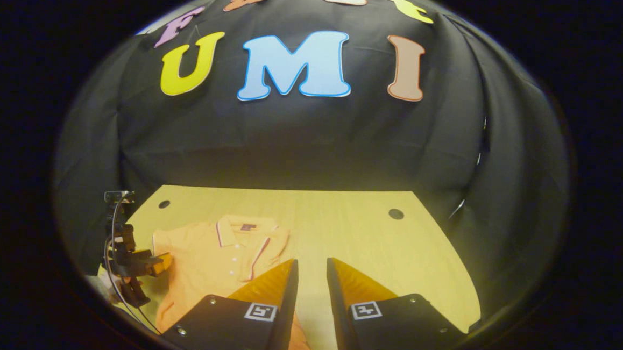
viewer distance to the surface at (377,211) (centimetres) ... 50.4
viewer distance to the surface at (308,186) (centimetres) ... 61.5
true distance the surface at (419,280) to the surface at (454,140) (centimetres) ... 56.1
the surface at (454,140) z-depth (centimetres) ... 47.2
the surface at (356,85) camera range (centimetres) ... 44.6
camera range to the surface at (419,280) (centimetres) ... 25.8
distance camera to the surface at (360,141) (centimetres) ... 53.0
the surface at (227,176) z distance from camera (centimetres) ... 59.7
